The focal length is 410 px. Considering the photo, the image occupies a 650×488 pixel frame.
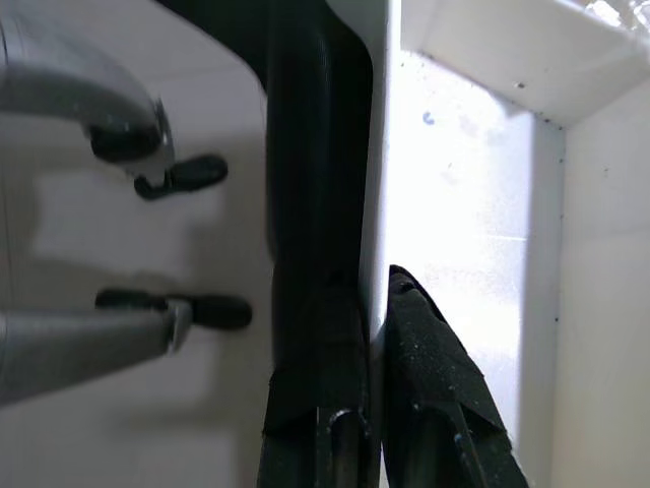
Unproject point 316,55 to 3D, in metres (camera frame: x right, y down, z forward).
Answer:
(-0.003, -0.054, 0.119)

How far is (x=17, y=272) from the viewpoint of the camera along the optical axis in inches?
32.62

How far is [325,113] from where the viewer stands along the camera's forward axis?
0.369ft

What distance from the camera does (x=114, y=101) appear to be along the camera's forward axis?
380 mm

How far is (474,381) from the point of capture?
6.5 cm

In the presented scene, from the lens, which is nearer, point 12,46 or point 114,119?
point 12,46

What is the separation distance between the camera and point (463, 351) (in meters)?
0.07

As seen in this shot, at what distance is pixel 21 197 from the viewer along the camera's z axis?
0.84 metres

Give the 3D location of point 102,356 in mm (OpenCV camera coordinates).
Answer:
(-213, 109, 384)

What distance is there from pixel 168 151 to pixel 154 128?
0.171ft

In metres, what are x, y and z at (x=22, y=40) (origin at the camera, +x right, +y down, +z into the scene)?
(-0.213, -0.140, 0.285)

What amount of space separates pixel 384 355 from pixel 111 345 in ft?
1.30

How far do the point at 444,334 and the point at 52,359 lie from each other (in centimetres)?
36.7

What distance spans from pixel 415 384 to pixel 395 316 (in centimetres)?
1.4

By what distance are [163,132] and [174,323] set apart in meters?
0.23

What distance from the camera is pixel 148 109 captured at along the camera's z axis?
44.1 cm

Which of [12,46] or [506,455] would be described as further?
[12,46]

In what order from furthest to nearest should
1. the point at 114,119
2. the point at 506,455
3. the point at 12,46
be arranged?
1. the point at 114,119
2. the point at 12,46
3. the point at 506,455

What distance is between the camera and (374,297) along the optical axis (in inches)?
2.96

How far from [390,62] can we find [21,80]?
0.32m

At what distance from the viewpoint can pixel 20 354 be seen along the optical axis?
0.31 metres

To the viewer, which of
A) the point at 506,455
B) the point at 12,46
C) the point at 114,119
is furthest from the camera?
the point at 114,119
